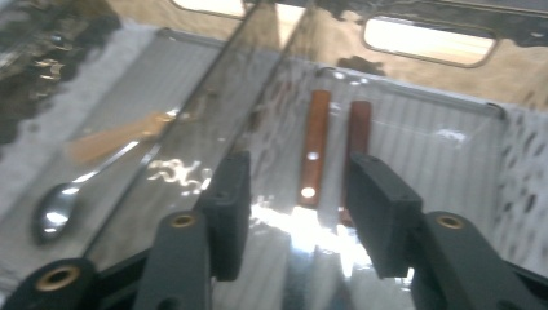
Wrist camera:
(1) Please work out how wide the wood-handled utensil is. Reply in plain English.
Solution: A grasp on the wood-handled utensil requires a jaw opening of about 1.5 cm.
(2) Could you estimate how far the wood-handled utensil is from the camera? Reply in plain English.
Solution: The distance from the camera to the wood-handled utensil is 20.1 cm.
